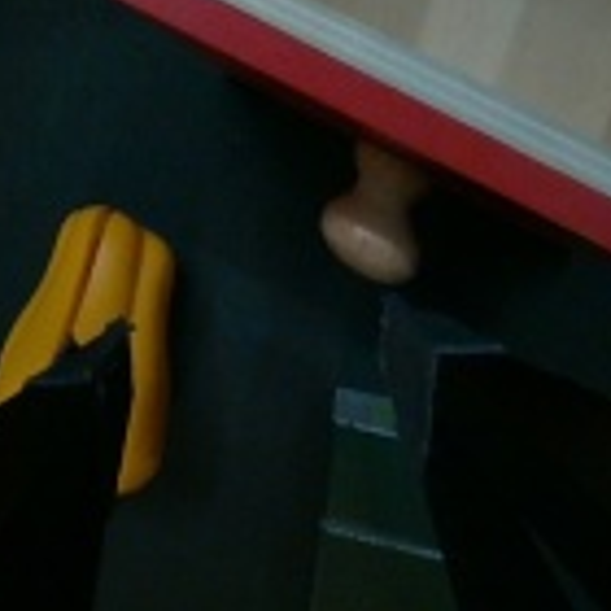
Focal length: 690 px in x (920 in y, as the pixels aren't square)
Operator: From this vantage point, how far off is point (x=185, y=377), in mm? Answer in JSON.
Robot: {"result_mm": 231}
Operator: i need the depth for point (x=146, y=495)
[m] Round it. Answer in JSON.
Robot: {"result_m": 0.23}
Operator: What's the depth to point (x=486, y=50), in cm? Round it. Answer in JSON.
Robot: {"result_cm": 21}
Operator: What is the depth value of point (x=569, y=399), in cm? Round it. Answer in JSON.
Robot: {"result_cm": 10}
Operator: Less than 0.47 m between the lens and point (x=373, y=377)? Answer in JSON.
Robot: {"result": true}
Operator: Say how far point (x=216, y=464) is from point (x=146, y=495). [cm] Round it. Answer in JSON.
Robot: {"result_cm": 3}
